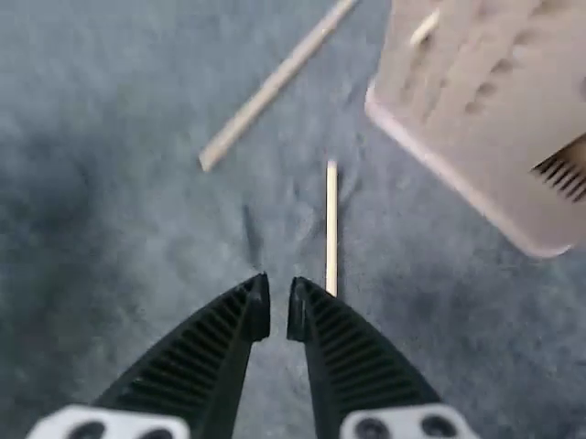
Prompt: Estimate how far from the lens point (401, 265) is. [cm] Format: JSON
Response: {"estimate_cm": 22.8}

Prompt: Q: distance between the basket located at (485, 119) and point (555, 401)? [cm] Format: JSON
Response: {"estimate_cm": 14.6}

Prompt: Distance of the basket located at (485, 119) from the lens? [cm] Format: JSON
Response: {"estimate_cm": 18.2}

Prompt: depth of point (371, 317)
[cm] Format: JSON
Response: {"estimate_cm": 22.1}

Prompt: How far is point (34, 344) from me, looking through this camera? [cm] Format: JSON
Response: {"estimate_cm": 21.9}

